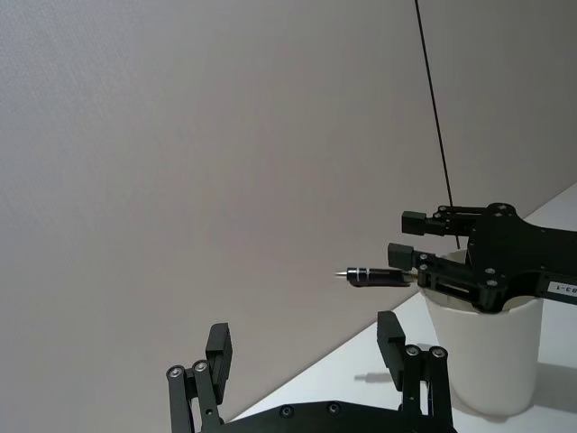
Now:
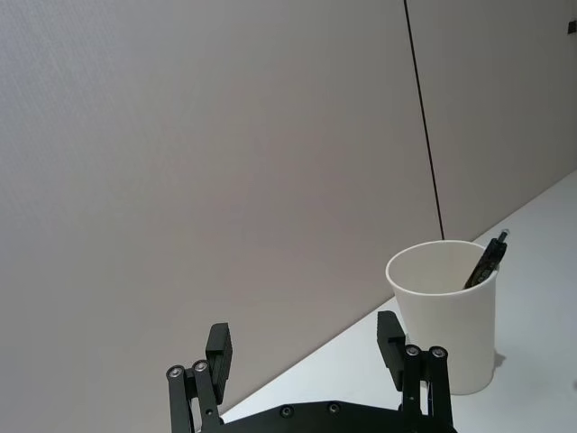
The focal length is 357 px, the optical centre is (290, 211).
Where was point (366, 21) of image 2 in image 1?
[377, 24]
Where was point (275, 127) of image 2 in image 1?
[286, 132]
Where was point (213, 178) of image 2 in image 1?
[225, 183]
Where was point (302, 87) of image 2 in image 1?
[313, 92]
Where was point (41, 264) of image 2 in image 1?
[57, 269]
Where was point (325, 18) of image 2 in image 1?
[336, 22]
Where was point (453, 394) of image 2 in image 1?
[470, 403]
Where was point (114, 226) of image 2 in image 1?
[127, 232]
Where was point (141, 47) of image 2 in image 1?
[154, 55]
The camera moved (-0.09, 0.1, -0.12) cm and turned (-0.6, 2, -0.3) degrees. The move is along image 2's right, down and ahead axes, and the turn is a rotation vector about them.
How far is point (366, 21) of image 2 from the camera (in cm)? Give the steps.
Match in image 1: (377, 24)
Lens distortion: small
Corrected for the turn = (377, 24) rotated by (0.6, -2, 0.3) degrees = (365, 21)
Shift in x = 365 − 366 = -1 px, too small to triangulate
Depth by eye ≈ 40.3 cm
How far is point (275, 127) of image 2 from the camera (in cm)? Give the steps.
Match in image 1: (286, 132)
Lens distortion: small
Corrected for the turn = (286, 132) rotated by (0.6, -2, 0.3) degrees = (274, 128)
Shift in x = 274 − 275 = -1 px, too small to triangulate
Depth by eye ≈ 35.9 cm
